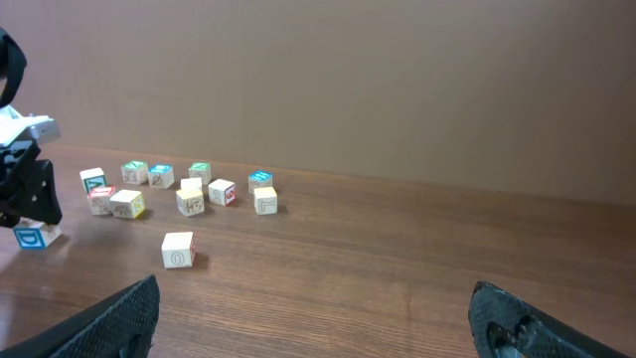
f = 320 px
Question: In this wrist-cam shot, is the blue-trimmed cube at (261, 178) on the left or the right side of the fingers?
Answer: Left

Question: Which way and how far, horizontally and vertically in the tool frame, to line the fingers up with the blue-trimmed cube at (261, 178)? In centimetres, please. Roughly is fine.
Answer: 9 cm left, 15 cm down

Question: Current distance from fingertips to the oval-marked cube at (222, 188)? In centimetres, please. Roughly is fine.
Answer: 42 cm

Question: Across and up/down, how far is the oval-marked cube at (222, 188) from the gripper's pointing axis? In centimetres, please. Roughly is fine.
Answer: 15 cm left, 15 cm down

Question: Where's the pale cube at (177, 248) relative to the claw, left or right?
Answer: Left

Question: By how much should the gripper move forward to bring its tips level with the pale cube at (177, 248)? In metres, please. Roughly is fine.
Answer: 0.22 m

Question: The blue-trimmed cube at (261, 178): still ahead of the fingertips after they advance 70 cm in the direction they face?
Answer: Nope

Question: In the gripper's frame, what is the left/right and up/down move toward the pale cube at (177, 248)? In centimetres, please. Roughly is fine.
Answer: 16 cm left, 15 cm down

